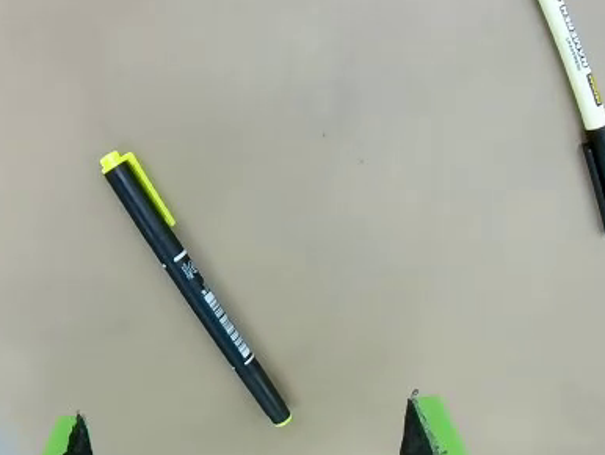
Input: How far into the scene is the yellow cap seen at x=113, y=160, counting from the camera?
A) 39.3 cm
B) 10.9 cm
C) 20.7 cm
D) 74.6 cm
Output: C)
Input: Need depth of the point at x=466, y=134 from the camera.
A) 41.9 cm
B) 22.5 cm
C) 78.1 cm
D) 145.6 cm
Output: B)
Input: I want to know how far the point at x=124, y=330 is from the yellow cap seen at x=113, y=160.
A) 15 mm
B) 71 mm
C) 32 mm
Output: B)
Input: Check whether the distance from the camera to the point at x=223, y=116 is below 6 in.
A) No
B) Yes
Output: A)
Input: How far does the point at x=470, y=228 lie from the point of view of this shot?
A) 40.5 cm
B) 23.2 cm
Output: B)
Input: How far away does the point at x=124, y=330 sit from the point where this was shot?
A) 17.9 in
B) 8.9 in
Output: B)
